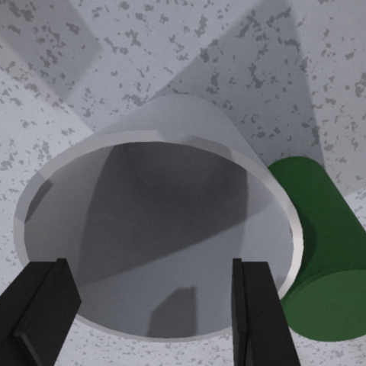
How far the fingers are from the cylinder? Use a full sentence. -> Measured at the fingertips, my distance to the cylinder is 6 cm.
remaining fingertip advance to the cup? Use a full sentence. -> The approach-axis offset between the TCP and the cup is 7 cm.
